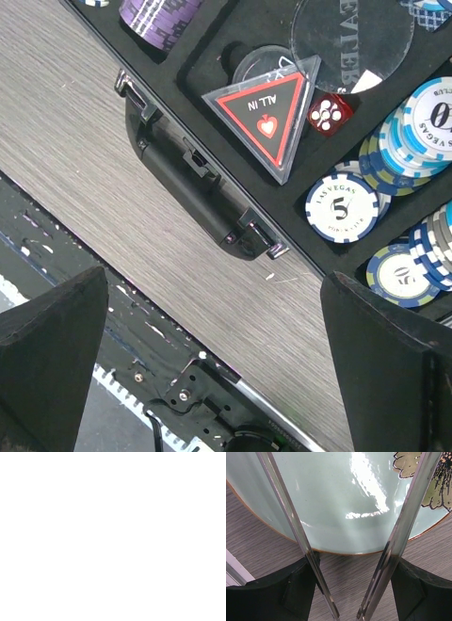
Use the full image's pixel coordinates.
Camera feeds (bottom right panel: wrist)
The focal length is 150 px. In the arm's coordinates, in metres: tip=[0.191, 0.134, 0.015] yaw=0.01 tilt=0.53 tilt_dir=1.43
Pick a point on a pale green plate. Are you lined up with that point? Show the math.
Pale green plate: pixel (347, 504)
Going straight down, the gripper lands at: (353, 552)
Offset right in the picture ≈ -0.004 m
Offset up in the picture ≈ 0.050 m
Picture right, in the arm's axes = (cos(yaw), sin(yaw)) = (cos(0.01), sin(0.01)) = (1.000, 0.010)
Picture up, in the arm's axes = (-sin(yaw), cos(yaw)) = (-0.010, 1.000)
Move = offset right · picture right + offset up · picture up = -0.004 · (1.000, 0.010) + 0.050 · (-0.010, 1.000) = (-0.005, 0.050) m
New position = tip + move = (0.191, 0.134) + (-0.005, 0.050) = (0.186, 0.184) m
Distance to move = √((-0.005)² + 0.050²) = 0.050 m
Lined up (within 0.02 m)? 0.050 ≥ 0.02, so no
